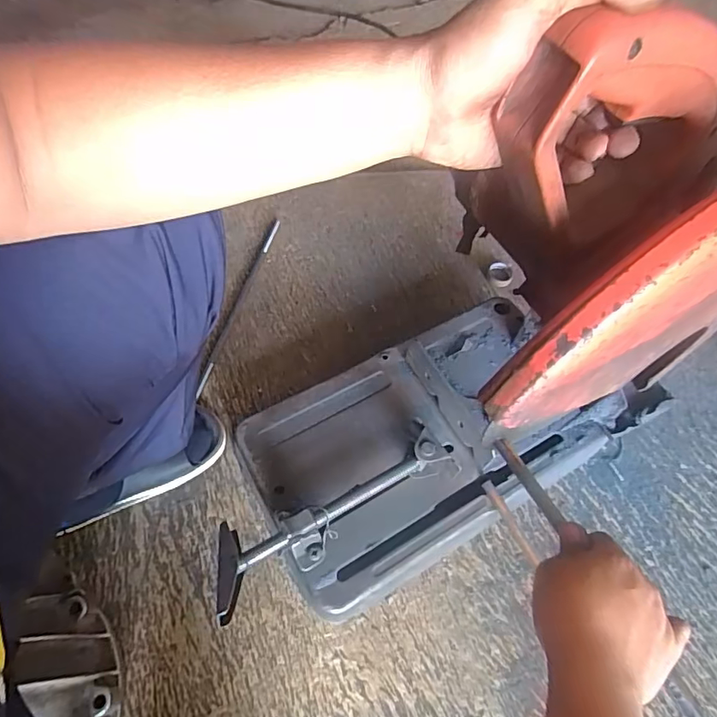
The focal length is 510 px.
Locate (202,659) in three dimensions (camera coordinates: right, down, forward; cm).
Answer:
(-17.3, 33.4, 57.7)

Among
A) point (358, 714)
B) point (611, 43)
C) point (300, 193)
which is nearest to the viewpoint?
point (611, 43)

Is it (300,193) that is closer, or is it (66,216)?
(66,216)

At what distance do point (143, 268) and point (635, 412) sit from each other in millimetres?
557

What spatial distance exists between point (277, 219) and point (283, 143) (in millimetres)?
638

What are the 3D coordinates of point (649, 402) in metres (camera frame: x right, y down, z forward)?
(0.340, 0.050, 0.593)

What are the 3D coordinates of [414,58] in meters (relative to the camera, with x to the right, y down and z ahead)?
(0.026, -0.140, 0.236)

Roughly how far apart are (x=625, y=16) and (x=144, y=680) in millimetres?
700

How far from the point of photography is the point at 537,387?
0.900ft

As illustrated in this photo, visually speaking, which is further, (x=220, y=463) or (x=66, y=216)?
(x=220, y=463)

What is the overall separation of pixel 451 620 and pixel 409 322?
1.354ft

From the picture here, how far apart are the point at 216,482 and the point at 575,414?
464mm

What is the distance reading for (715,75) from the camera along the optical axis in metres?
0.267

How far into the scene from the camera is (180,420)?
1.913 ft

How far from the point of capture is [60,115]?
0.847 feet

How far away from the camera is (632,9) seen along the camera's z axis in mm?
210

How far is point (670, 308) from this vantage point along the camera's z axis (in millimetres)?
269

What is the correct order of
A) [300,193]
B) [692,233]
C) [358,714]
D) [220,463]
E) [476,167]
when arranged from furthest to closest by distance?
[300,193] → [220,463] → [358,714] → [476,167] → [692,233]

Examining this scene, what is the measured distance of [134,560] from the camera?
62.6 centimetres

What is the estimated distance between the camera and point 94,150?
0.264 meters

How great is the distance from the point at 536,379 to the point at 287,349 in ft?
1.753

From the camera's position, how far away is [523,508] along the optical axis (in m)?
0.672

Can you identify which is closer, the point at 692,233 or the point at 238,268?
the point at 692,233
